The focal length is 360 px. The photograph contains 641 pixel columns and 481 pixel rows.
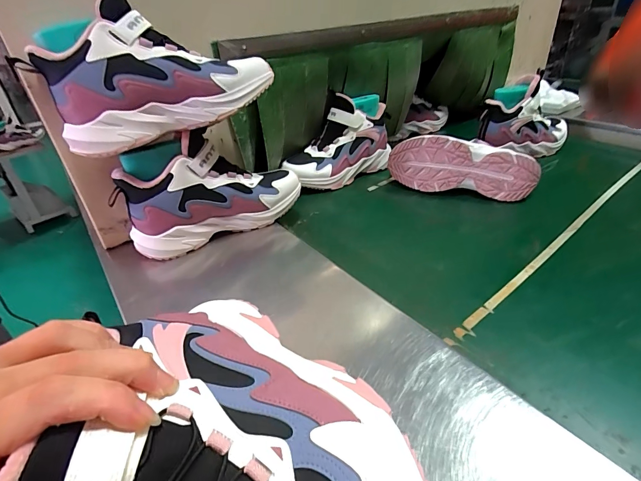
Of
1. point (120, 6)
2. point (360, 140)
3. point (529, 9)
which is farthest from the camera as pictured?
point (529, 9)

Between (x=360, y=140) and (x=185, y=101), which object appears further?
(x=360, y=140)

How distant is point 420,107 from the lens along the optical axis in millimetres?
904

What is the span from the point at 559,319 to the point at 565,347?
0.040m

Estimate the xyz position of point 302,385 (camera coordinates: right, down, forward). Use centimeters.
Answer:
(-1.0, 8.4, 20.7)

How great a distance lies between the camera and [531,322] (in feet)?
1.280

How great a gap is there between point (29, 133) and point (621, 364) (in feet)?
8.417

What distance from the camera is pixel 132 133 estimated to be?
15.71 inches

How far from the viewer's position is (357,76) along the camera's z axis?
2.210ft

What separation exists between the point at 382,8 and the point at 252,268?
47.7 cm

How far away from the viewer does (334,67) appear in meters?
0.626

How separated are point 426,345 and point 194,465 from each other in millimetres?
233

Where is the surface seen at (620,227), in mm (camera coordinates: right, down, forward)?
(449, -19, 537)

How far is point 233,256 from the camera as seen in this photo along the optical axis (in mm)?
535

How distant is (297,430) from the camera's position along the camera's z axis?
0.600 feet

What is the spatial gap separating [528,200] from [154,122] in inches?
23.20

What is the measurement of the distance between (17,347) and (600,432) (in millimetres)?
410

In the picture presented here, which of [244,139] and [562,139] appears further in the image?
[562,139]

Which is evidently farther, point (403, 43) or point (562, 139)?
point (562, 139)

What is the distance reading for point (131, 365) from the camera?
7.00 inches

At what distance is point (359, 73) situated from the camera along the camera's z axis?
2.205ft

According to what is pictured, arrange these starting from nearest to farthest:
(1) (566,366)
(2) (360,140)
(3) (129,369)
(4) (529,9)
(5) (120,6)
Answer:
(3) (129,369), (1) (566,366), (5) (120,6), (2) (360,140), (4) (529,9)

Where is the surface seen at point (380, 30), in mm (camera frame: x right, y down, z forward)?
(111, -386, 662)
